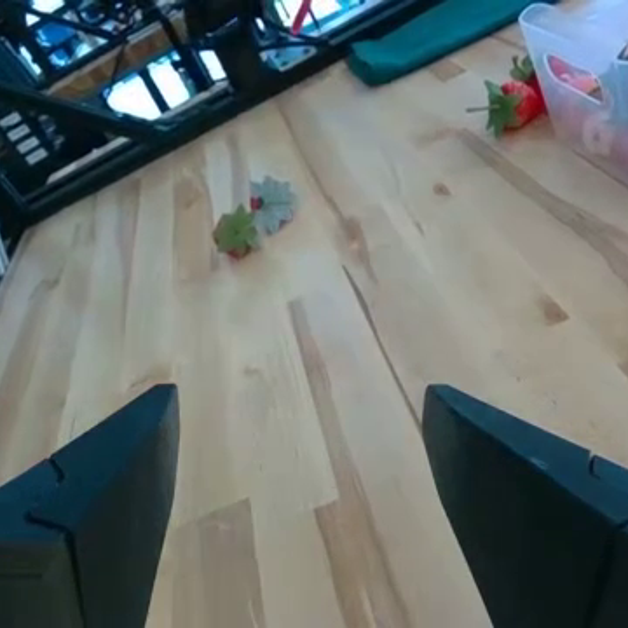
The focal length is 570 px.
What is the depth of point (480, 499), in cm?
8.6
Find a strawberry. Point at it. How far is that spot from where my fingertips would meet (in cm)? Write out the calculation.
Where the fingertips would meet: pixel (320, 411), depth ≈ 10.9 cm
Strawberry: pixel (234, 232), depth ≈ 43.4 cm
Forward = object depth − fingertip depth = 43.4 − 10.9 = 32.5 cm
Right of the fingertips ≈ -3.4 cm
Down from the fingertips ≈ -8.0 cm
Distance = √(forward² + right² + down²) = √(32.5² + (-3.4)² + (-8.0)²) = 33.6 cm
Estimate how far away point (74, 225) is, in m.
0.69
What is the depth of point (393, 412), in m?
0.27
